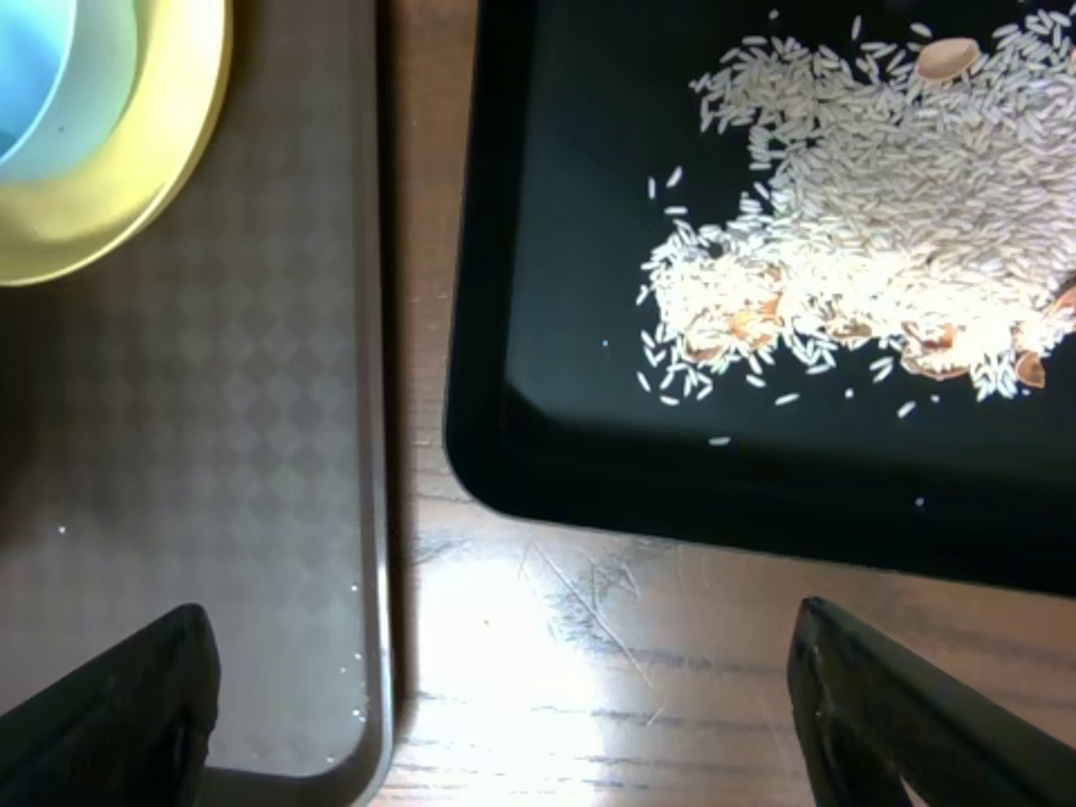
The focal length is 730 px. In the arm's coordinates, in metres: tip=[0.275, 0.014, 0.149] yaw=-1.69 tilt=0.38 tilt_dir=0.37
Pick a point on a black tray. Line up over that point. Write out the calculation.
Black tray: at (1036, 492)
Where the gripper would land: (576, 460)
Offset right in the picture ~ 0.143 m
Offset up in the picture ~ -0.004 m
Picture right, in the arm's axes = (cos(yaw), sin(yaw)) = (cos(-1.69), sin(-1.69)) = (-0.119, -0.993)
Picture up, in the arm's axes = (-sin(yaw), cos(yaw)) = (0.993, -0.119)
Move = offset right * picture right + offset up * picture up = 0.143 * (-0.119, -0.993) + (-0.004) * (0.993, -0.119) = (-0.021, -0.142) m
Target = tip + move = (0.275, 0.014) + (-0.021, -0.142) = (0.254, -0.128) m
Length of the move = sqrt((-0.021)**2 + (-0.142)**2) = 0.144 m
Lined up before moving (within 0.02 m)? 0.144 >= 0.02, so no
